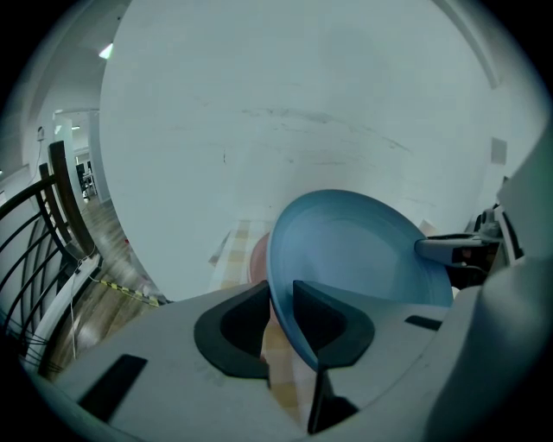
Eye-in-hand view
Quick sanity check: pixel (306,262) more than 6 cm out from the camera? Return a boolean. True
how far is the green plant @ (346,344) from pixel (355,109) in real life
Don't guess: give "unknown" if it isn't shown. unknown
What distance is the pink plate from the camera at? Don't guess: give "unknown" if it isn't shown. 21.7 cm
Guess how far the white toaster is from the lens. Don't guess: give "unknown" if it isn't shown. unknown
